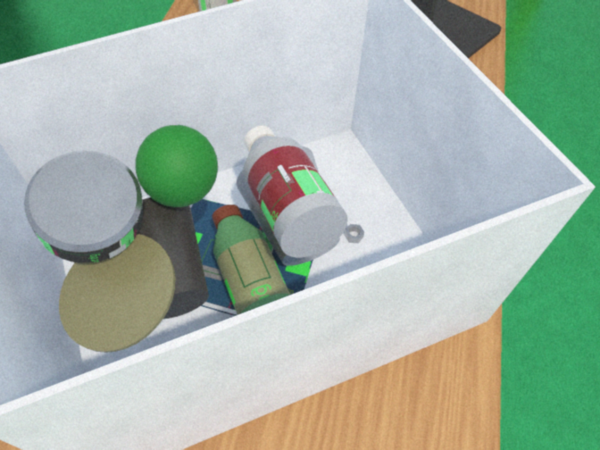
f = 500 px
Between the bottle at 245,262 and the nut at 354,237, the greater distance from the camera belongs to the nut.
Of the ball at 176,165 and pixel 211,337, the one farther from the camera is the ball at 176,165.
Between pixel 541,179 and pixel 597,176, the more distant from the lens is pixel 597,176.
The camera sees pixel 214,291 at a depth of 52.0 cm.
A straight line from the ball at 176,165 to pixel 437,165 would be 26.4 cm long.
Pixel 221,223 has a depth from the camera of 51.0 cm.
As far as I can tell, pixel 437,165 is 50.7 cm from the camera.
The estimated distance from the bottle at 245,262 to the nut at 354,237 is 14.6 cm.
